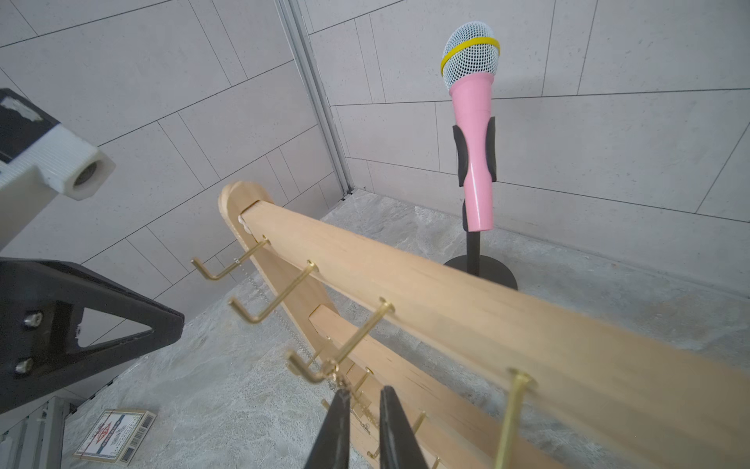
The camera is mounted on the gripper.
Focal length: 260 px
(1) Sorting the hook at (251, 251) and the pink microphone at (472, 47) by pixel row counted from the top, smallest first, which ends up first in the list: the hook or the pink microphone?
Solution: the pink microphone
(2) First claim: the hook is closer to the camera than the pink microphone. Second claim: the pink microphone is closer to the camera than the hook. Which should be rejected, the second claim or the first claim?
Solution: the second claim
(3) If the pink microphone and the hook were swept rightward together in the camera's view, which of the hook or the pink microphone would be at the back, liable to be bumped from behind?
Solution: the hook
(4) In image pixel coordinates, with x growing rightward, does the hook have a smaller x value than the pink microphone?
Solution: yes
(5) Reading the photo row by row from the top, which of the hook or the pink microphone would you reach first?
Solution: the pink microphone
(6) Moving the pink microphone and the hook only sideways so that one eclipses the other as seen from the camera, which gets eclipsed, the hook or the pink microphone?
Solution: the pink microphone
